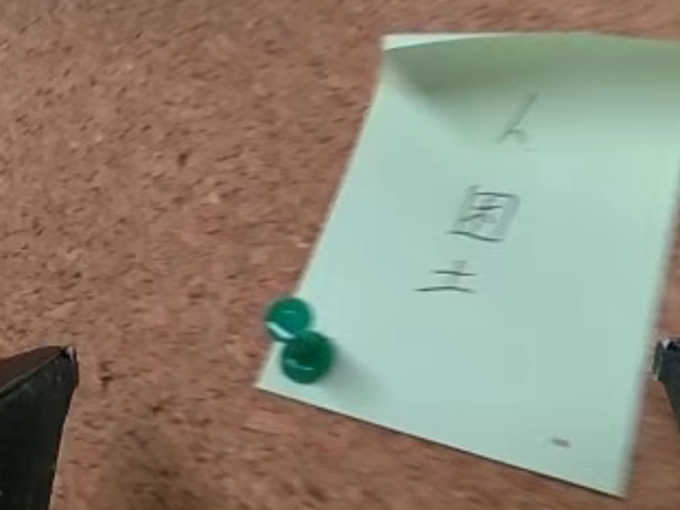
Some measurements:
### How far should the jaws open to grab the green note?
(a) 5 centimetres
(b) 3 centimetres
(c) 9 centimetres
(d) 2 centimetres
a

